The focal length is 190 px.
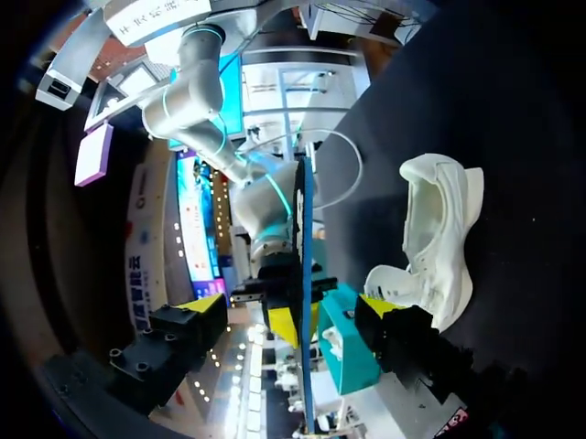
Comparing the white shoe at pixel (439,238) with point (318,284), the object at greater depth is point (318,284).
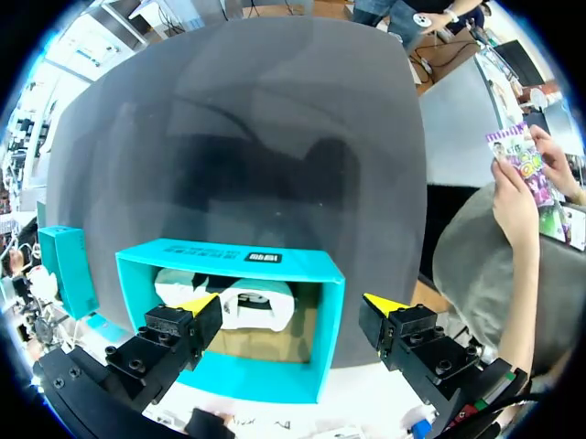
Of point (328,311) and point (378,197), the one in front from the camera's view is point (328,311).
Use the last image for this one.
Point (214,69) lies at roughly 0.32 m from the camera.
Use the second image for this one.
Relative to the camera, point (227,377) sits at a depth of 0.31 m.
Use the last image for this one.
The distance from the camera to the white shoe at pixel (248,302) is 0.32 m.
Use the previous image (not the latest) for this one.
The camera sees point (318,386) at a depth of 1.11 m.
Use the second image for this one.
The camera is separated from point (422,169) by 0.35 m.
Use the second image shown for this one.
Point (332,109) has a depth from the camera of 0.34 m.
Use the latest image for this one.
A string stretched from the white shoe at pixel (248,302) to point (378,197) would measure 0.32 m.
